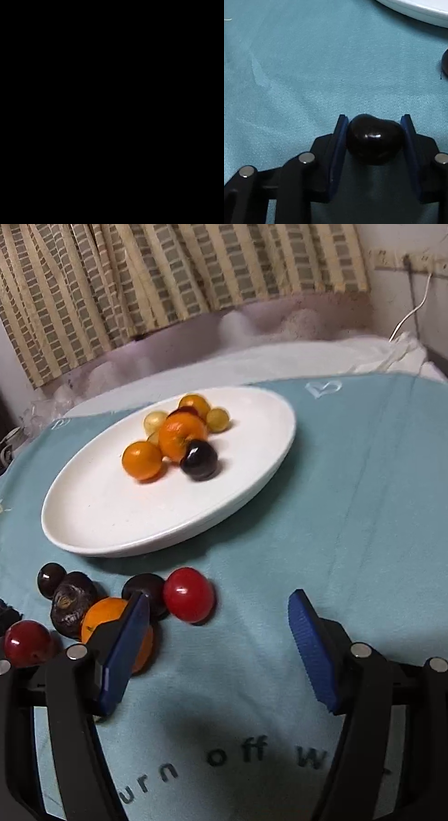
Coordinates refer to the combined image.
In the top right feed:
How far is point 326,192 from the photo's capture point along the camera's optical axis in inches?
2.81

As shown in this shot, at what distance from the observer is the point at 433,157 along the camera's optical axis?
0.08m

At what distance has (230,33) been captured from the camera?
0.637ft

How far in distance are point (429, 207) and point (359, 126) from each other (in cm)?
6.3

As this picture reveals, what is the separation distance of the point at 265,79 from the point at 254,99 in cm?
2.0

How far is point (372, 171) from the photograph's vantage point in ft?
0.38

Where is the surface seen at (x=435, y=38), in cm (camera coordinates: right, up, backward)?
(8.5, 6.2, -15.1)

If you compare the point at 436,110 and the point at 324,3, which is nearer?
the point at 436,110

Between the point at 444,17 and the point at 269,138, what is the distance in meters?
0.15

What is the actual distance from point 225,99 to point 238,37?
0.09 meters

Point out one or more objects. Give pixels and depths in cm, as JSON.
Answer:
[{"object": "dark plum", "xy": [375, 139], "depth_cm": 10.0}]

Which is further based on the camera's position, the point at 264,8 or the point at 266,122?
the point at 264,8

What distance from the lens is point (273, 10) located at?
20.7 cm

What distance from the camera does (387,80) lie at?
0.14m

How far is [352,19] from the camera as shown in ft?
0.58

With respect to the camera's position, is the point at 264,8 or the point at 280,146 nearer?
the point at 280,146

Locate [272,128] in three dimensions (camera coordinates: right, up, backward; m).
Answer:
(-0.043, -0.013, -0.134)

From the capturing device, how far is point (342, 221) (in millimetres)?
103
